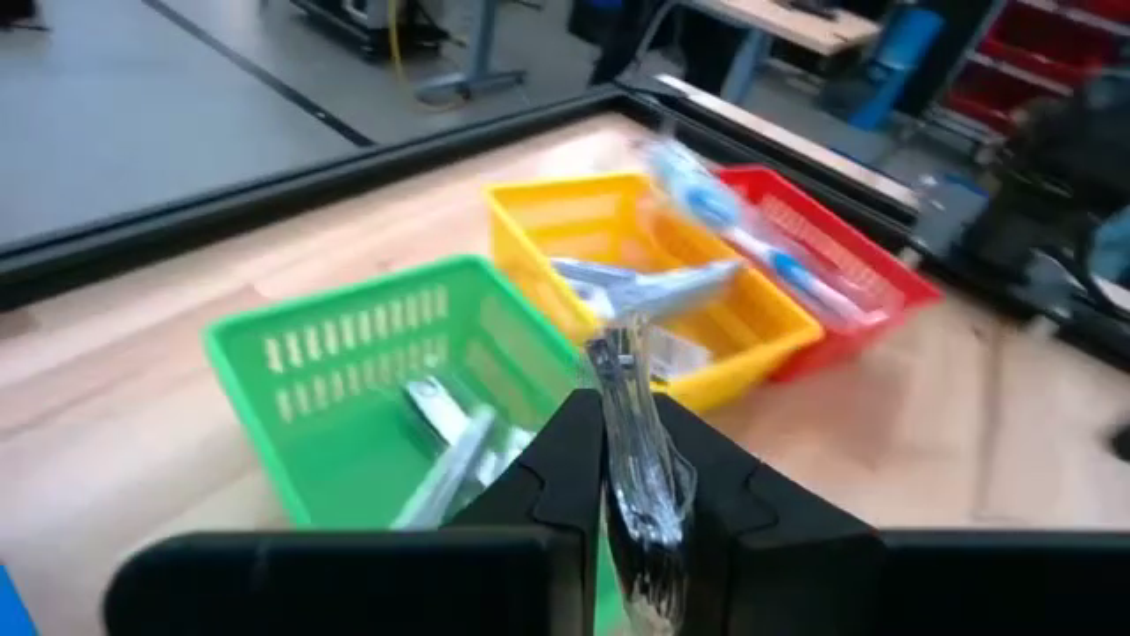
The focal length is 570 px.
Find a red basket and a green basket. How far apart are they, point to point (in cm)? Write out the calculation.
Red basket: at (806, 221), depth ~ 39.4 cm
Green basket: at (315, 355), depth ~ 21.9 cm
Difference across the image ~ 27.4 cm
Depth difference = 39.4 - 21.9 = 17.5 cm
Distance = sqrt(difference across the image**2 + depth difference**2) = sqrt(27.4**2 + 17.5**2) = 32.5 cm
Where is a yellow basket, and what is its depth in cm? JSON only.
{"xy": [594, 219], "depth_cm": 34.7}
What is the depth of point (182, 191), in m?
1.64
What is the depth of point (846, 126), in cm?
279.4
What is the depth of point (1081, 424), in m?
0.36
